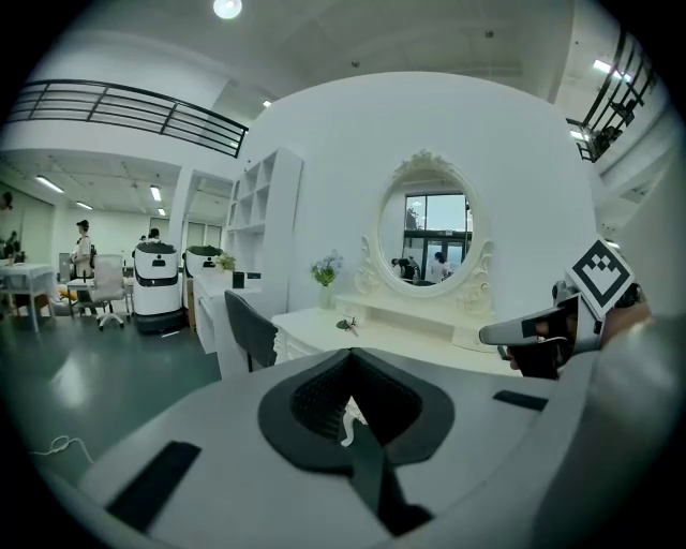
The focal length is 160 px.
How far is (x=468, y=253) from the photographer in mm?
579

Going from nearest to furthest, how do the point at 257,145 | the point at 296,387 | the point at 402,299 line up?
the point at 296,387 → the point at 402,299 → the point at 257,145

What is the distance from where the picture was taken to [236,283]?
1092 millimetres

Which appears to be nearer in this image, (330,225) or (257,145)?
(330,225)

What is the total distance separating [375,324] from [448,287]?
355 millimetres

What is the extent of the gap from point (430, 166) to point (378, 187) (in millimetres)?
292

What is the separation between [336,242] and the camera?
3.334 feet

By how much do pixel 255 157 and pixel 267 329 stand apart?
8.301ft

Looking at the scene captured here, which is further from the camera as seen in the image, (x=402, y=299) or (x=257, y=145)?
(x=257, y=145)

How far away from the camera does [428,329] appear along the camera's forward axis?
0.654 m

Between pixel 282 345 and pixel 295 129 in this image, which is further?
pixel 295 129

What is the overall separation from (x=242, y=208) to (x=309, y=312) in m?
1.451

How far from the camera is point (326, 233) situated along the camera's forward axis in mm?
1067

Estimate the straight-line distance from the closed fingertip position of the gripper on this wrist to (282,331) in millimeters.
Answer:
600

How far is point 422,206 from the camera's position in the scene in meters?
0.717

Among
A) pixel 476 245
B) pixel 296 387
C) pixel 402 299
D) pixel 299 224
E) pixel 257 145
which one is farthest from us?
pixel 257 145

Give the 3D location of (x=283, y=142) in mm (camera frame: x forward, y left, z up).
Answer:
(1496, 681, 1485)

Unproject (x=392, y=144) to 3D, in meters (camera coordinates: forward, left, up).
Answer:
(0.770, -0.285, 0.737)

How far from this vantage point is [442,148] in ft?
2.011

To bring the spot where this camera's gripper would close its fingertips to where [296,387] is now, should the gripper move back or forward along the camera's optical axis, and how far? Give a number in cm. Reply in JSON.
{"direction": "back", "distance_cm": 4.9}

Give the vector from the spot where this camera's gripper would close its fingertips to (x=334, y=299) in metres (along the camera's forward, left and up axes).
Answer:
(0.751, 0.053, -0.096)

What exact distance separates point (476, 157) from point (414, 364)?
3.045 ft

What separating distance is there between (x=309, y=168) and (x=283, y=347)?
131.8 centimetres

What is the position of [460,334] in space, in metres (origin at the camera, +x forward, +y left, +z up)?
(0.496, -0.428, -0.227)

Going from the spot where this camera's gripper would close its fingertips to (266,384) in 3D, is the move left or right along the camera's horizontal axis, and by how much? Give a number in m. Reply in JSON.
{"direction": "left", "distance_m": 0.044}

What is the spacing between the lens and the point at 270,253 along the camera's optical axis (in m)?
1.143

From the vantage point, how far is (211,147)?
203.1cm
